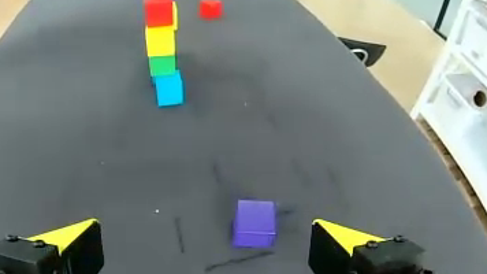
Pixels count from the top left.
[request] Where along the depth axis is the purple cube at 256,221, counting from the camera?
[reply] about 8.2 inches
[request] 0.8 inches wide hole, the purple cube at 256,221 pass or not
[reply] no
